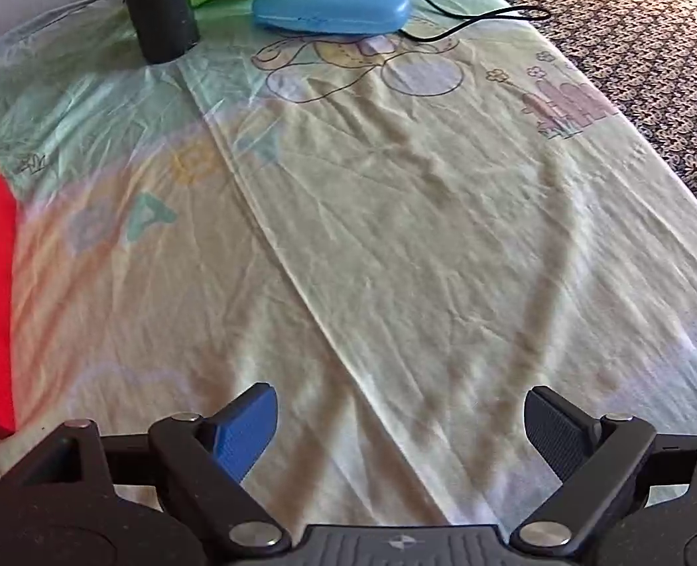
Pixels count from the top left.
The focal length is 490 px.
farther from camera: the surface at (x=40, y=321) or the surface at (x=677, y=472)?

The surface at (x=40, y=321).

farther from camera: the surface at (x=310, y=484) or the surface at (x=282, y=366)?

The surface at (x=282, y=366).

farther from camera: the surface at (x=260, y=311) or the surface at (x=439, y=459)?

The surface at (x=260, y=311).

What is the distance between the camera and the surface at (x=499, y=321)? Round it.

0.25 m.

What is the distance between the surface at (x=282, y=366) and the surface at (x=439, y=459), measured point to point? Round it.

0.09 m.

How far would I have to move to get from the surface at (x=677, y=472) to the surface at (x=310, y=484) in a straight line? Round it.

0.17 m.

